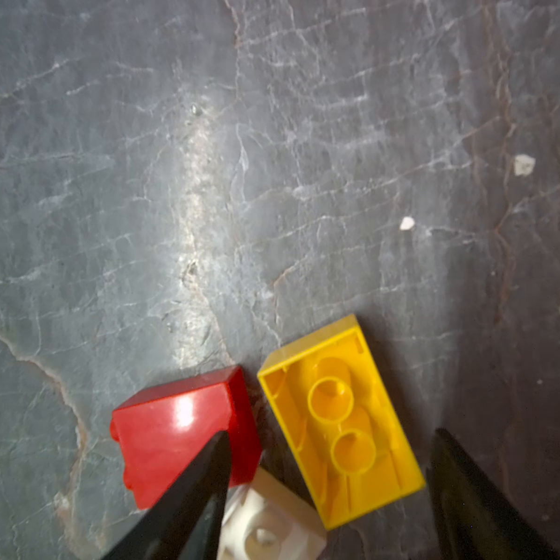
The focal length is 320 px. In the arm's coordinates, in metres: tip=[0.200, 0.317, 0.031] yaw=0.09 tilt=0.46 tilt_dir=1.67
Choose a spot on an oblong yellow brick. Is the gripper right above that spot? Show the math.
Oblong yellow brick: at (340, 421)
Going straight down, the gripper lands at: (321, 451)
Error right in the image ≈ 0.006 m
Error up in the image ≈ 0.010 m
Image right, in the arm's axes = (cos(yaw), sin(yaw)) = (cos(0.09), sin(0.09)) = (0.996, 0.090)
Image up, in the arm's axes = (-sin(yaw), cos(yaw)) = (-0.090, 0.996)
Move = error right × image right + error up × image up = 0.006 × (0.996, 0.090) + 0.010 × (-0.090, 0.996) = (0.005, 0.011) m
Goal = tip + move = (0.200, 0.317) + (0.005, 0.011) = (0.205, 0.328) m
Distance to move = √(0.005² + 0.011²) = 0.012 m
Lined up (within 0.02 m)? 0.012 < 0.02, so yes
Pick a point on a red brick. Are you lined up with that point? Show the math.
Red brick: at (173, 437)
Going straight down, the gripper lands at: (321, 451)
Error right in the image ≈ -0.047 m
Error up in the image ≈ 0.001 m
Image right, in the arm's axes = (cos(yaw), sin(yaw)) = (cos(0.09), sin(0.09)) = (0.996, 0.090)
Image up, in the arm's axes = (-sin(yaw), cos(yaw)) = (-0.090, 0.996)
Move = error right × image right + error up × image up = -0.047 × (0.996, 0.090) + 0.001 × (-0.090, 0.996) = (-0.047, -0.003) m
Goal = tip + move = (0.200, 0.317) + (-0.047, -0.003) = (0.153, 0.314) m
Distance to move = √((-0.047)² + (-0.003)²) = 0.047 m
Lined up (within 0.02 m)? 0.047 ≥ 0.02, so no
